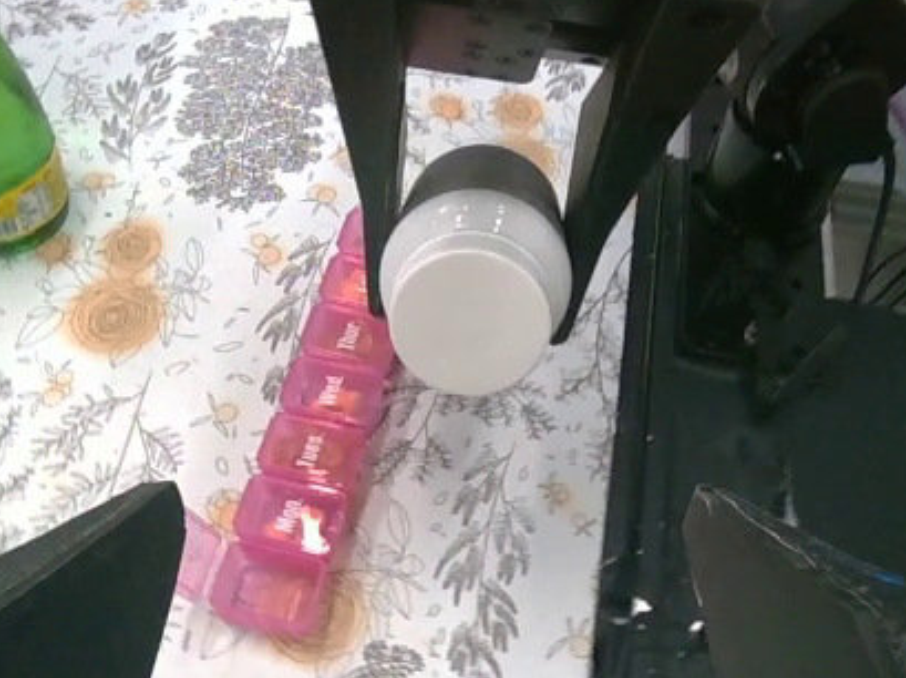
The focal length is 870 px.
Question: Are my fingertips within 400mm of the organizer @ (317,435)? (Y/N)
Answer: Y.

